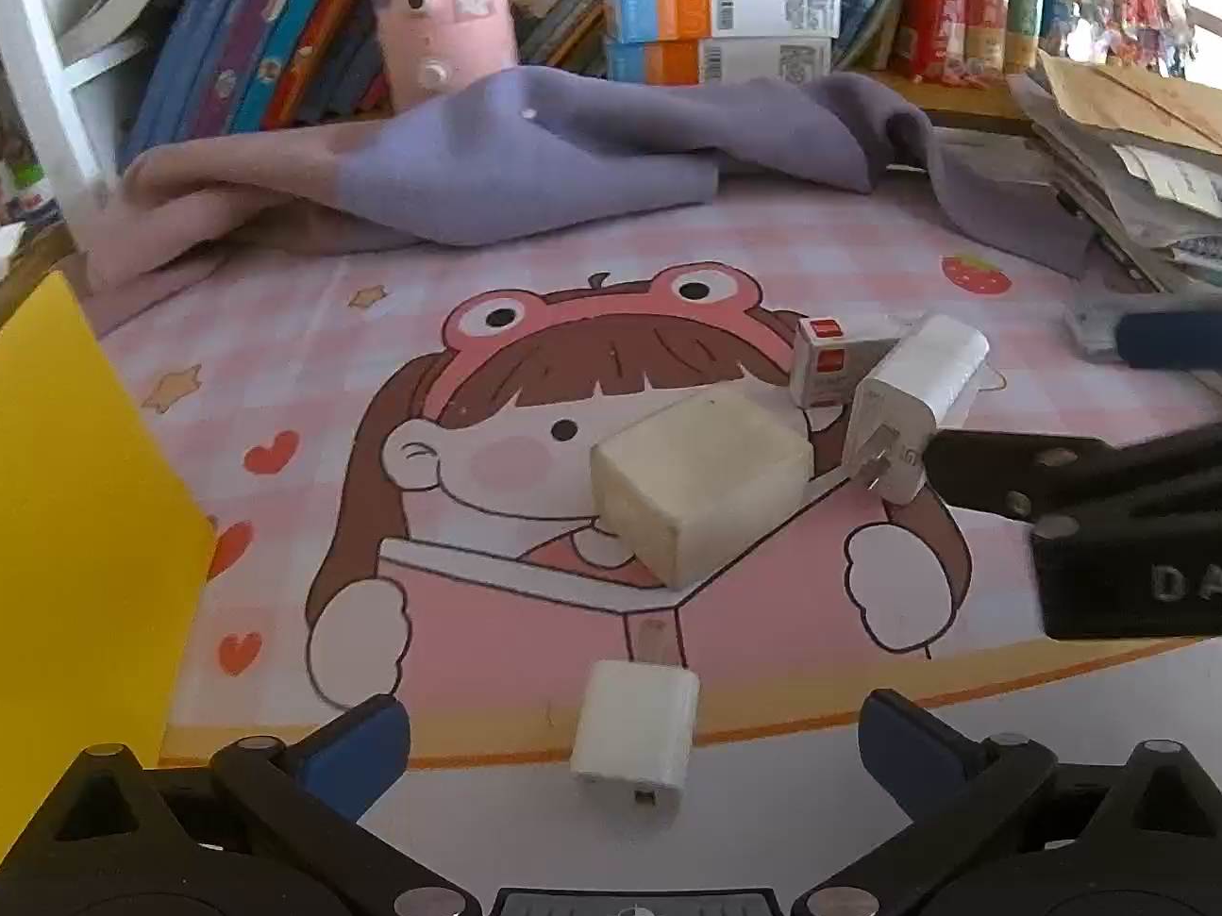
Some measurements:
A lid slides in horizontally and hides the larger white charger at <917, 402> only after hiding the yellowed cube charger at <700, 486>. From which side of the image does it enter: left or right? -> left
If the photo were rotated 180 degrees, which side of the larger white charger at <917, 402> would the small white charger at <634, 737> be on, left or right? -> right
Tearing strips off a print of this image starting at its top, which of the yellowed cube charger at <700, 486> or the small white charger at <634, 737> is torn away first? -> the yellowed cube charger
